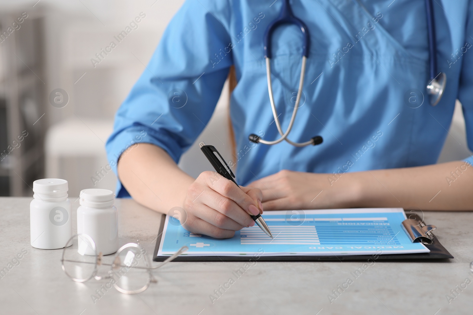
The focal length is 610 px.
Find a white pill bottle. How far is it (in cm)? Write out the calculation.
Position in the image: (50, 214)
Edge pixels: (49, 248), (50, 178)
Apparent size = √((50 - 49)² + (248 - 178)²) = 70 px
True size ≈ 7.4 cm
Depth = focal length × true size / apparent size = 610 × 7.4 / 70 = 64.5 cm
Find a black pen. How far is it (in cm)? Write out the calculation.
Position in the image: (231, 177)
Edge pixels: (202, 142), (271, 237)
Apparent size = √((271 - 202)² + (237 - 142)²) = 117 px
True size ≈ 13.5 cm
Depth = focal length × true size / apparent size = 610 × 13.5 / 117 = 70.4 cm
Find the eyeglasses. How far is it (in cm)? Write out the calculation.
Position in the image: (121, 267)
Edge pixels: (61, 257), (185, 251)
Apparent size = √((185 - 61)² + (257 - 251)²) = 124 px
True size ≈ 12.3 cm
Depth = focal length × true size / apparent size = 610 × 12.3 / 124 = 60.5 cm
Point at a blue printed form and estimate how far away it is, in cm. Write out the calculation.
Position in the image: (303, 234)
Edge pixels: (161, 241), (426, 247)
Apparent size = √((426 - 161)² + (247 - 241)²) = 265 px
True size ≈ 30.0 cm
Depth = focal length × true size / apparent size = 610 × 30.0 / 265 = 69.1 cm
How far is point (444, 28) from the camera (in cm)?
92.3
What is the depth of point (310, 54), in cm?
90.6
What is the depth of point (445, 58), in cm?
92.4
